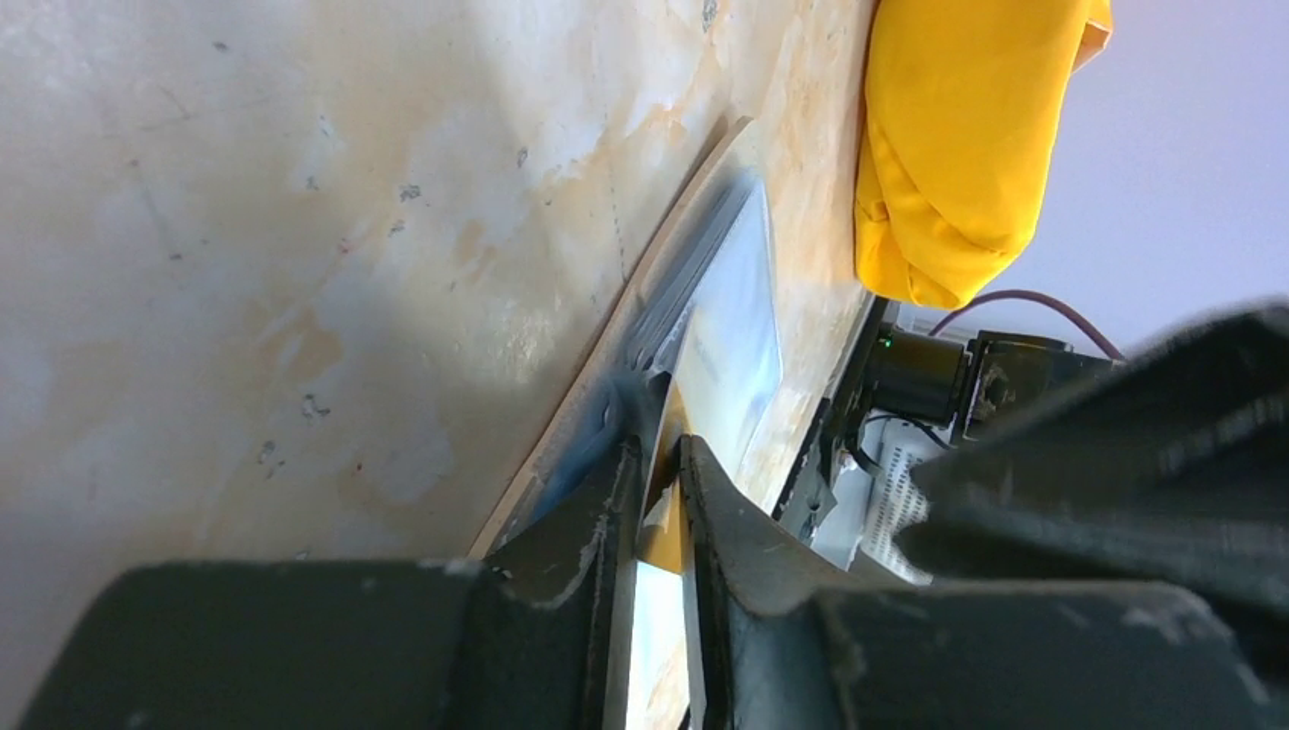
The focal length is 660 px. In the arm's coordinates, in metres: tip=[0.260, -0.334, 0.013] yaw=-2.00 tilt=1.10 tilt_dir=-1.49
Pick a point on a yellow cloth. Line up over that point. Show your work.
Yellow cloth: at (973, 61)
Where the gripper would land: (655, 450)
Error right in the picture ≈ 0.192 m
Error up in the picture ≈ 0.083 m
Picture right, in the arm's axes = (cos(yaw), sin(yaw)) = (cos(-2.00), sin(-2.00)) = (-0.416, -0.909)
Picture up, in the arm's axes = (-sin(yaw), cos(yaw)) = (0.909, -0.416)
Move = error right × picture right + error up × picture up = 0.192 × (-0.416, -0.909) + 0.083 × (0.909, -0.416) = (-0.004, -0.209) m
Target = tip + move = (0.260, -0.334) + (-0.004, -0.209) = (0.256, -0.543) m
Distance to move = √((-0.004)² + (-0.209)²) = 0.209 m
Lined up before the move (within 0.02 m)? 0.209 ≥ 0.02, so no
